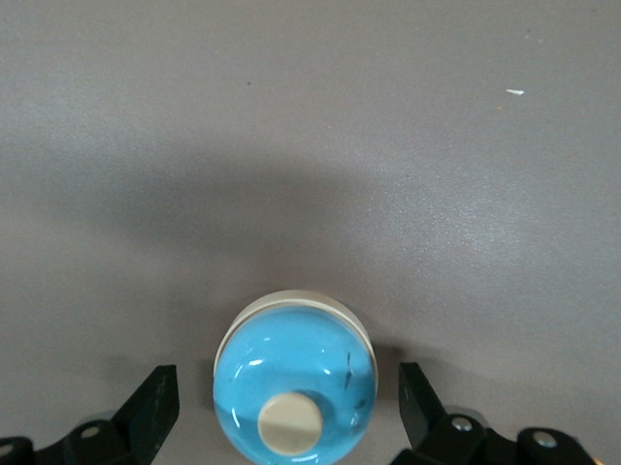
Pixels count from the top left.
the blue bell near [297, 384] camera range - 4.7 in
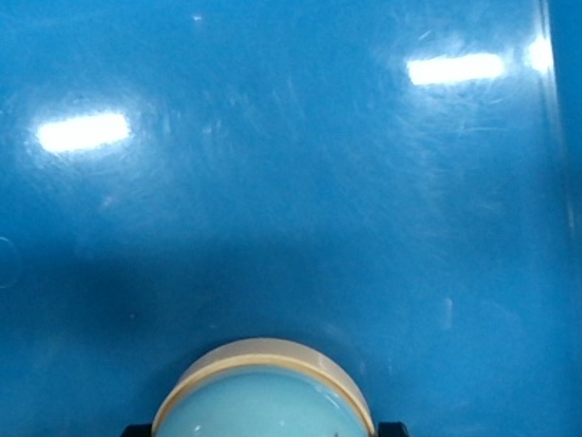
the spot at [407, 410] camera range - 6.5 in
